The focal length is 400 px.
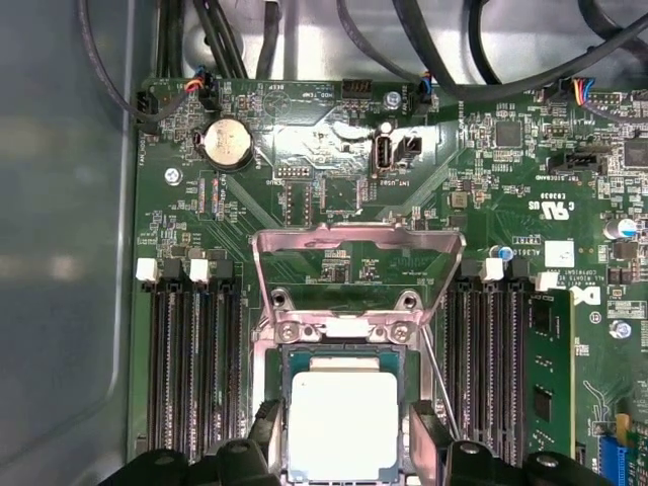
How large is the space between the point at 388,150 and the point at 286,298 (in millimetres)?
75

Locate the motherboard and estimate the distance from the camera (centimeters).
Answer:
(303, 163), 17.5 centimeters

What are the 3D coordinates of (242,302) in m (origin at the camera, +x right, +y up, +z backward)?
(-0.034, -0.023, -0.171)

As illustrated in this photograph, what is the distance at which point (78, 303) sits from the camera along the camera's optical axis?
13.6cm

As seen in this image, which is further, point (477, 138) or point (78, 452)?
point (477, 138)

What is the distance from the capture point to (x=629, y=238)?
0.176 metres

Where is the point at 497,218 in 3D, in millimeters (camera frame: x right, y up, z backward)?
(77, 13, -176)

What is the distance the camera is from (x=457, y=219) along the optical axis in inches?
6.89

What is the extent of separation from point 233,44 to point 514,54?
135 mm

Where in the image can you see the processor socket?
(282, 406)

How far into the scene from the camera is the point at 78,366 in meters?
0.136

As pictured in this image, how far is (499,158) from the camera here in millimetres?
177

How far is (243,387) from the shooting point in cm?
16.9

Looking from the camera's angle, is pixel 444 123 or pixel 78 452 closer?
pixel 78 452

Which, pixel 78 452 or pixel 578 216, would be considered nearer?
pixel 78 452

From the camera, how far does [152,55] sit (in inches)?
7.34

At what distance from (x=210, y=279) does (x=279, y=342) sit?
3.9 cm

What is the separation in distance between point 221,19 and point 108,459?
0.645ft

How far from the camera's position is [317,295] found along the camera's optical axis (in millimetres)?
172
